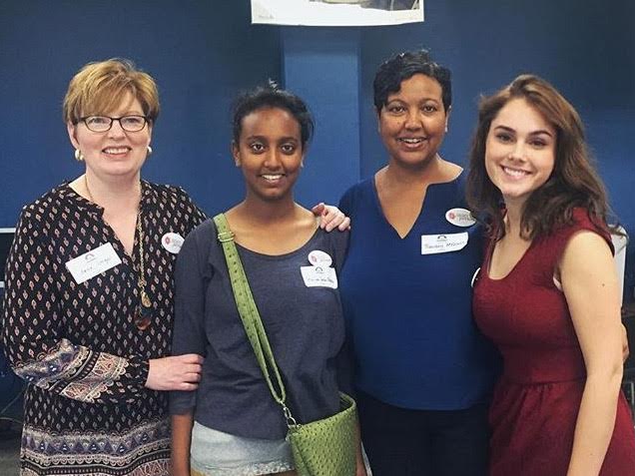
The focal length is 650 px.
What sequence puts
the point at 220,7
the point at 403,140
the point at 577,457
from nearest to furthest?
the point at 577,457 < the point at 403,140 < the point at 220,7

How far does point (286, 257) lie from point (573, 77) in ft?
11.1

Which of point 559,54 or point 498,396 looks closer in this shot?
point 498,396

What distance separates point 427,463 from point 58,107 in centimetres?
315

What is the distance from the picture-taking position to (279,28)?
11.8 ft

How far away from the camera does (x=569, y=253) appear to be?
1332 millimetres

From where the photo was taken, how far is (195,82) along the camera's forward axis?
3921 mm

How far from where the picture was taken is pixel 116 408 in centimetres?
152

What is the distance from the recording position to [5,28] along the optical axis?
3769 millimetres

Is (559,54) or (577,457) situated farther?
(559,54)

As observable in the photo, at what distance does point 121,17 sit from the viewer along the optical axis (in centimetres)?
384

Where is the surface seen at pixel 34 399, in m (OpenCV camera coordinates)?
(-0.66, 0.38, 1.53)

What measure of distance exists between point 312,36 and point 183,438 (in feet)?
8.16

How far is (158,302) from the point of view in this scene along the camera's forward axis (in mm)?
1515

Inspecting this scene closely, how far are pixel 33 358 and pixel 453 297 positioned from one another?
96cm

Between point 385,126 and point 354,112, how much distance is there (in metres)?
1.88

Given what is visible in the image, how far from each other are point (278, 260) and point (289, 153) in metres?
0.25

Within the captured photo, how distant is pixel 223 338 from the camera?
4.80 feet

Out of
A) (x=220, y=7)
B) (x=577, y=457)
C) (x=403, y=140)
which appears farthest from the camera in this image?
(x=220, y=7)

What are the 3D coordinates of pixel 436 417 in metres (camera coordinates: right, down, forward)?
(0.29, 0.43, 1.57)

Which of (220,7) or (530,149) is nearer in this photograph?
(530,149)

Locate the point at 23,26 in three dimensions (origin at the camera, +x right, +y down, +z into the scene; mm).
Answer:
(-1703, -1226, 3777)

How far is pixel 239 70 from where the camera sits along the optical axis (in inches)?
155
